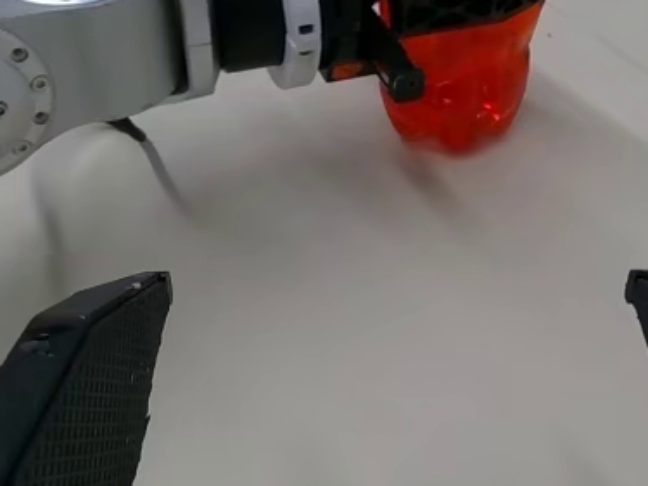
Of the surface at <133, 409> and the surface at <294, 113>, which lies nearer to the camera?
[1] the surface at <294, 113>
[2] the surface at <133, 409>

2

